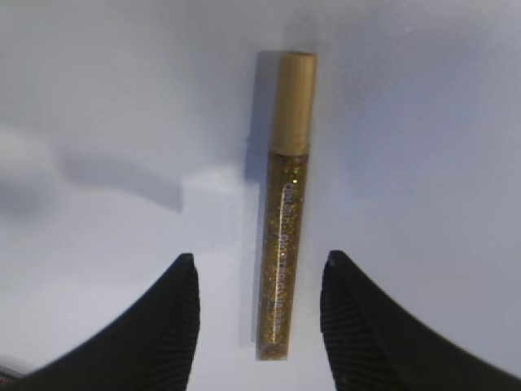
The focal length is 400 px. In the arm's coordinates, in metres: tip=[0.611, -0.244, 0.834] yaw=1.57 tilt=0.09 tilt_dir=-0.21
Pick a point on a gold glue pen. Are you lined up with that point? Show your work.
Gold glue pen: at (281, 208)
Spot straight below the gripper: (258, 200)
Offset right in the image ≈ 0.008 m
Offset up in the image ≈ 0.003 m
Image right, in the arm's axes = (cos(yaw), sin(yaw)) = (cos(1.57), sin(1.57)) = (0.001, 1.000)
Image up, in the arm's axes = (-sin(yaw), cos(yaw)) = (-1.000, 0.001)
Move = offset right × image right + offset up × image up = 0.008 × (0.001, 1.000) + 0.003 × (-1.000, 0.001) = (-0.003, 0.008) m
Target = tip + move = (0.611, -0.244) + (-0.003, 0.008) = (0.608, -0.236) m
Distance to move = √((-0.003)² + 0.008²) = 0.009 m
Lined up (within 0.02 m)? 0.009 < 0.02, so yes
